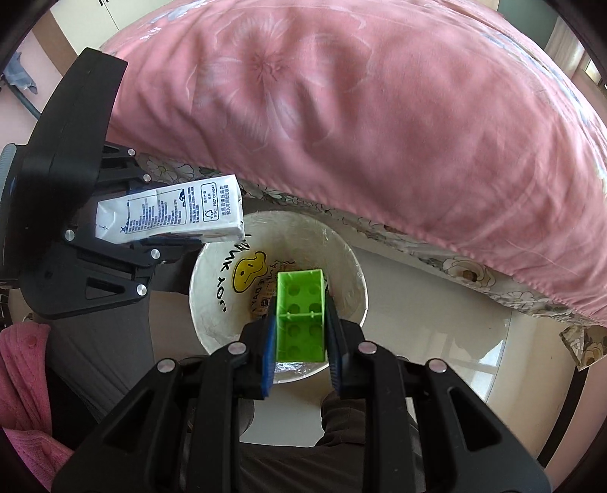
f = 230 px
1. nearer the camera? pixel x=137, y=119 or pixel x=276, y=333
pixel x=276, y=333
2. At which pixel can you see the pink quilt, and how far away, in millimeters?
x=360, y=114, 133 mm
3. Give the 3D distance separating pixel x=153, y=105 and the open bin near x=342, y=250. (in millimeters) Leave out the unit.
296
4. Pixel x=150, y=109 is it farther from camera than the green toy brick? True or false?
True
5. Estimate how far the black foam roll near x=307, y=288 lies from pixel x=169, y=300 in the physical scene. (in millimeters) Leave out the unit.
Can't see any black foam roll
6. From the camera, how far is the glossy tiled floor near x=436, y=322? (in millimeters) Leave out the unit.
528
